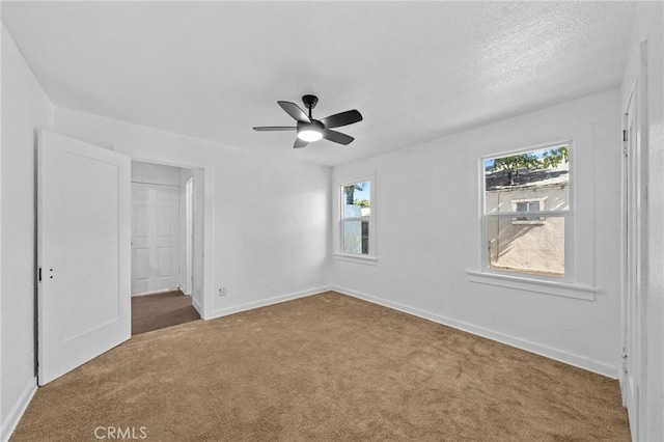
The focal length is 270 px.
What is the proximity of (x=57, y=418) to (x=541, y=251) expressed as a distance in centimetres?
429

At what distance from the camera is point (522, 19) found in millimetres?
1594

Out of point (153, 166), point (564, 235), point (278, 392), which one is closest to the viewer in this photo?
point (278, 392)

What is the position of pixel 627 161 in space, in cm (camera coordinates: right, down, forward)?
(221, -45, 206)

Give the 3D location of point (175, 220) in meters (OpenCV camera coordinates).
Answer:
(-3.22, -0.01, 5.66)

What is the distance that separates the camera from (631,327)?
6.36ft

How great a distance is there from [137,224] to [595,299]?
6688 mm

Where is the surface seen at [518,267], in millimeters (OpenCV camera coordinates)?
(2063, 512, 3043)

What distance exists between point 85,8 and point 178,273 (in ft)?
16.6

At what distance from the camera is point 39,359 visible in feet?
7.29

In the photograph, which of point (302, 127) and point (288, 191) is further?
point (288, 191)

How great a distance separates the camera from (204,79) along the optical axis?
7.35 ft

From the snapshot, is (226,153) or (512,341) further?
(226,153)

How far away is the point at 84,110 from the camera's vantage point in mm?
2838

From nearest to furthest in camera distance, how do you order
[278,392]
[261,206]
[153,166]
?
[278,392], [261,206], [153,166]

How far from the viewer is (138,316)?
3.95m

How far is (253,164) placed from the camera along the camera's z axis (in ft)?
14.2

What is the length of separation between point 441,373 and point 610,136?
2.55m

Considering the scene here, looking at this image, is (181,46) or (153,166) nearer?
(181,46)

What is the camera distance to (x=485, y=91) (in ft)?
8.02

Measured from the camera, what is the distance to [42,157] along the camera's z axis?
2273 mm

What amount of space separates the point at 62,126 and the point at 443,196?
14.2ft

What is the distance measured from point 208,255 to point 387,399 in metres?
2.92
